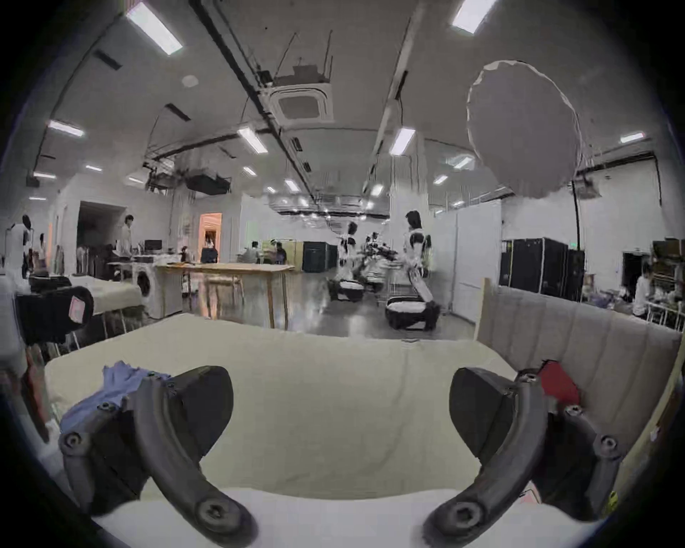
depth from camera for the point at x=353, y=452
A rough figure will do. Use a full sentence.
The camera sees the point at x=353, y=452 at a depth of 0.4 metres.
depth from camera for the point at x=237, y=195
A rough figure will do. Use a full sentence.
The distance from the camera to the point at x=237, y=195 is 6.4 metres.
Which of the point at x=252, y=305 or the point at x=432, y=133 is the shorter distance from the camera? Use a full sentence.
Of the point at x=432, y=133 and the point at x=252, y=305, the one nearer the lens is the point at x=252, y=305.
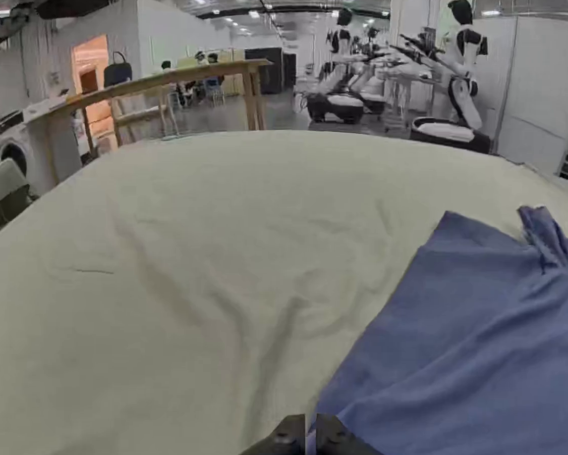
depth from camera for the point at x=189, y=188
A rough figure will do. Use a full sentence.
The camera sees the point at x=189, y=188 at a depth of 0.5 metres.
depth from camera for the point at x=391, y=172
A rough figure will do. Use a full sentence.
The distance from the camera to the point at x=391, y=172 is 0.6 metres.
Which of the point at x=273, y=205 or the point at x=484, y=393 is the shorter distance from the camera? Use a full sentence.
Of the point at x=484, y=393 and the point at x=273, y=205, the one nearer the lens is the point at x=484, y=393.
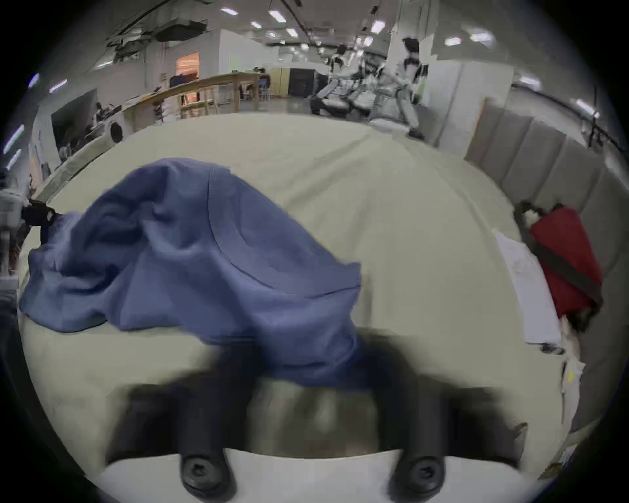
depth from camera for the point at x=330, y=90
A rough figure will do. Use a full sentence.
The camera sees the point at x=330, y=90 at a depth of 2.5 metres.
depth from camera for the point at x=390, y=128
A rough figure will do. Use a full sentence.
The distance from the camera to the point at x=390, y=128 is 1.7 metres.
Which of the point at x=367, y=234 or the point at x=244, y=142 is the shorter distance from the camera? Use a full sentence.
Of the point at x=244, y=142 and the point at x=367, y=234, the one nearer the lens is the point at x=367, y=234.
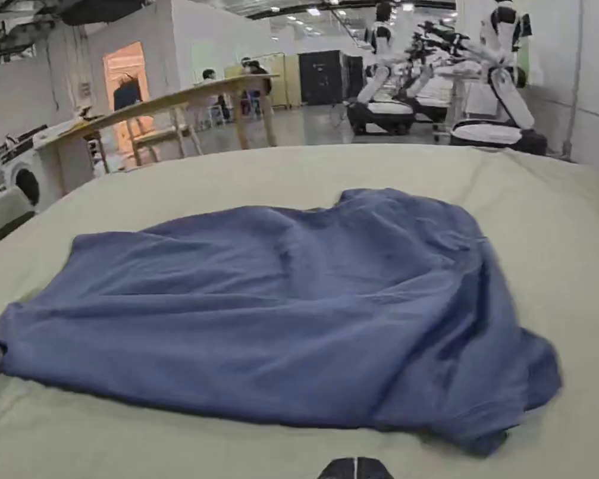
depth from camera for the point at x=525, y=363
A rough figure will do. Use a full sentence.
The camera sees the point at x=525, y=363 at a depth of 0.2 metres.
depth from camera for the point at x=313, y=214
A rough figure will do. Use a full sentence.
The distance from the camera to the point at x=313, y=214 is 0.4 metres.
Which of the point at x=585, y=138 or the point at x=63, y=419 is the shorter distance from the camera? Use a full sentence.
Of the point at x=63, y=419 and the point at x=585, y=138, the one nearer the lens is the point at x=63, y=419.
